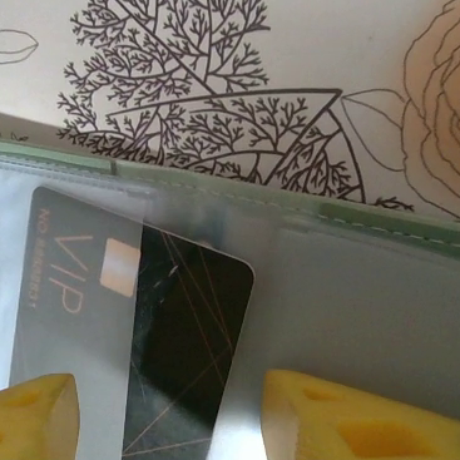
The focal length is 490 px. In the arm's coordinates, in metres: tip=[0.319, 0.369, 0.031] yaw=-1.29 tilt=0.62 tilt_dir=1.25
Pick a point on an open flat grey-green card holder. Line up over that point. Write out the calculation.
Open flat grey-green card holder: at (436, 296)
Going straight down, the gripper lands at: (195, 373)
Gap right in the image ≈ 0.043 m
Gap up in the image ≈ 0.023 m
Image right, in the arm's axes = (cos(yaw), sin(yaw)) = (cos(-1.29), sin(-1.29)) = (0.277, -0.961)
Image up, in the arm's axes = (-sin(yaw), cos(yaw)) = (0.961, 0.277)
Move = gap right · image right + gap up · image up = 0.043 · (0.277, -0.961) + 0.023 · (0.961, 0.277) = (0.034, -0.035) m
New position = tip + move = (0.319, 0.369) + (0.034, -0.035) = (0.353, 0.334) m
Distance to move = √(0.034² + (-0.035)²) = 0.049 m
Already lined up (within 0.02 m)? 0.049 ≥ 0.02, so no
